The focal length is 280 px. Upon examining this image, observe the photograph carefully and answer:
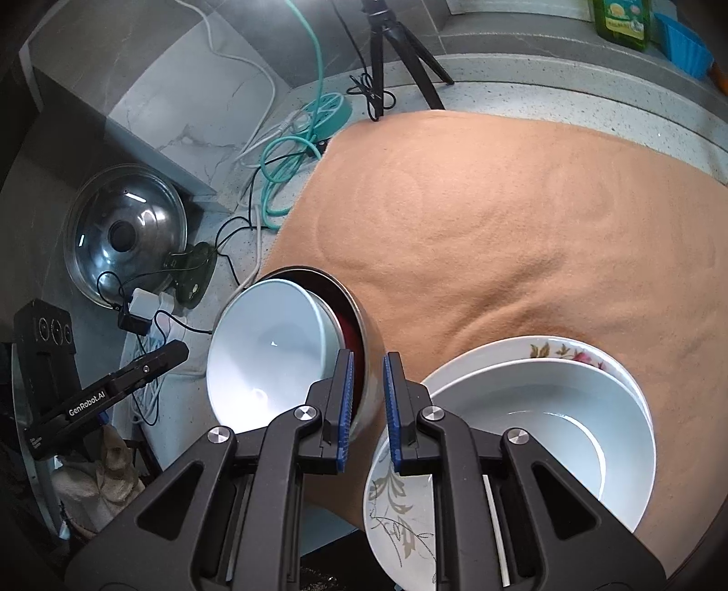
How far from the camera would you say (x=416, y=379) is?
19.4cm

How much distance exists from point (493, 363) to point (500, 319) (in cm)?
4.1

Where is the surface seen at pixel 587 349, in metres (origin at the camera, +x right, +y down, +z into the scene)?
(0.132, 0.036, 0.123)

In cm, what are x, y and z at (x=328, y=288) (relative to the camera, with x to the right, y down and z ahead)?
(-2.1, 0.0, 17.4)

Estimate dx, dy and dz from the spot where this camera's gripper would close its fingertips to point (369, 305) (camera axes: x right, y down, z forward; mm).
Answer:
(5, -22, 106)

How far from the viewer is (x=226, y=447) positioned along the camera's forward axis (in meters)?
0.058

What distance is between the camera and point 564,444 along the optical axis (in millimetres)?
119

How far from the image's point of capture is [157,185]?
45.7 centimetres

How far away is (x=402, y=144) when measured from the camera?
0.281 metres

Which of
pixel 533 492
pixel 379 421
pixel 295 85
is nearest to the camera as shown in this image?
pixel 533 492

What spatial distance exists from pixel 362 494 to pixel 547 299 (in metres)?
0.205

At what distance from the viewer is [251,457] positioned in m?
0.062

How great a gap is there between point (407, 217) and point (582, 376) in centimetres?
19.0

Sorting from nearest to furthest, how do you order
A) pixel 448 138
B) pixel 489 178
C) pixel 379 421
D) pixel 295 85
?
pixel 379 421, pixel 489 178, pixel 448 138, pixel 295 85

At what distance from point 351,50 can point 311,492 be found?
1.987ft

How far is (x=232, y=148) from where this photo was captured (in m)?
0.441

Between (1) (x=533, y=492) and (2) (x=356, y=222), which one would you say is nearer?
(1) (x=533, y=492)

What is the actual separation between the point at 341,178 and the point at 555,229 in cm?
22.9

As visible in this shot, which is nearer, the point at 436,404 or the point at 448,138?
the point at 436,404

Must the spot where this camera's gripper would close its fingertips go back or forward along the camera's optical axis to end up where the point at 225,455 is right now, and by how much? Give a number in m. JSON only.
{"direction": "back", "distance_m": 0.073}

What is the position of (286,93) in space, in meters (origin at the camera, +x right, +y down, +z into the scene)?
(-0.161, -0.414, 0.484)

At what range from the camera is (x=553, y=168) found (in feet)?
0.624

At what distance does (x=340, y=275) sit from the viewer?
0.856 feet

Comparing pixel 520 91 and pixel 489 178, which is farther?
pixel 520 91

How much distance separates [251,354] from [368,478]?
10.2 centimetres

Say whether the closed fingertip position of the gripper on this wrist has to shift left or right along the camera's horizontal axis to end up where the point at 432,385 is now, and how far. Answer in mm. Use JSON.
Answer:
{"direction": "right", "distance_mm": 42}

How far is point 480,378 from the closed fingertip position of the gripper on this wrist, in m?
0.062
